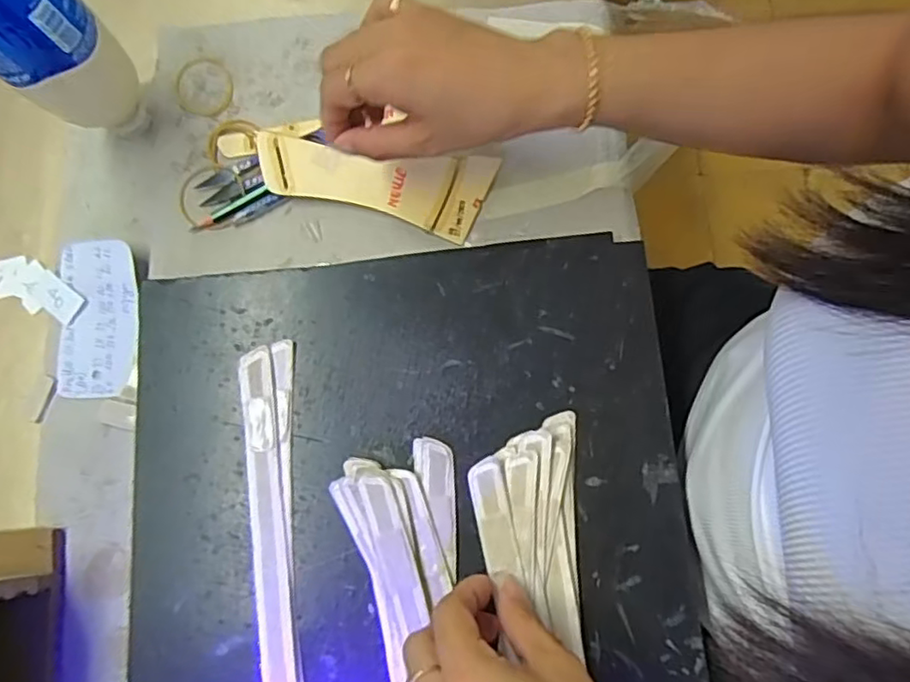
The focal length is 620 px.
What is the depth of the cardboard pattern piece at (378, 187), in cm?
42.2
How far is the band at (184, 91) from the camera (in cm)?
45.1
